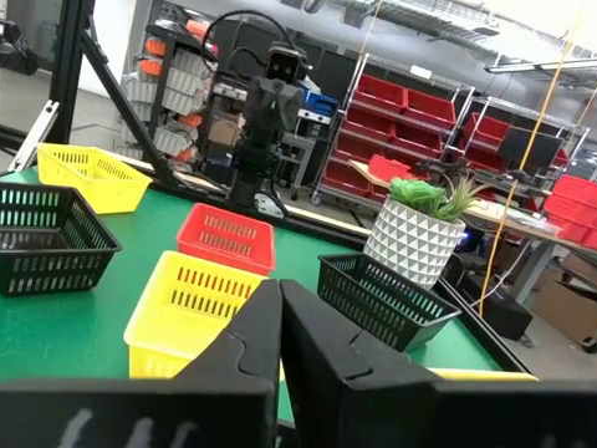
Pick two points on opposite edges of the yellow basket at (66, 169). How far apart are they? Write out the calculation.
Physical size ≈ 15.5 cm
Edge pixels: (38, 147), (138, 203)
Apparent size = √((138 - 38)² + (203 - 147)²) = 115 px
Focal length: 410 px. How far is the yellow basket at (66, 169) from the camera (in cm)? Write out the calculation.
Depth = focal length × physical size / apparent size = 410 × 15.5 / 115 = 55.3 cm
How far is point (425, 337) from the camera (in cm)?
45.5
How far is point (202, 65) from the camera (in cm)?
245.2
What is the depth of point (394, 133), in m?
3.767
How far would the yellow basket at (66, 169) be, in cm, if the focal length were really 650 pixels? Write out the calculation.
Depth = focal length × physical size / apparent size = 650 × 15.5 / 115 = 87.6 cm
